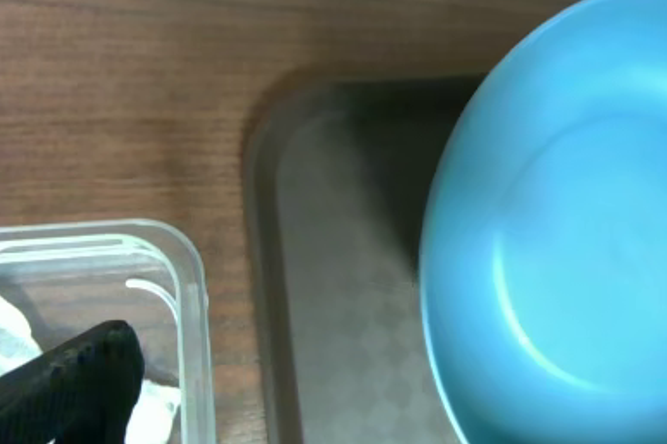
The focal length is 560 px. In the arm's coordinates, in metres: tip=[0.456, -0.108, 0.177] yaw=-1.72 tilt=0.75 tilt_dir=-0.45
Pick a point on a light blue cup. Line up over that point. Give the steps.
Light blue cup: at (636, 214)
Going straight down, the gripper lands at: (308, 316)
Gap right in the picture ≈ 0.124 m
Gap up in the picture ≈ 0.043 m
Picture right, in the arm's axes = (cos(yaw), sin(yaw)) = (cos(-1.72), sin(-1.72)) = (-0.149, -0.989)
Picture up, in the arm's axes = (-sin(yaw), cos(yaw)) = (0.989, -0.149)
Move = gap right · picture right + gap up · picture up = 0.124 · (-0.149, -0.989) + 0.043 · (0.989, -0.149) = (0.024, -0.129) m
Goal = tip + move = (0.456, -0.108) + (0.024, -0.129) = (0.480, -0.237) m
Distance to move = √(0.024² + (-0.129)²) = 0.131 m
Lined up before the move (within 0.02 m)? 0.131 ≥ 0.02, so no
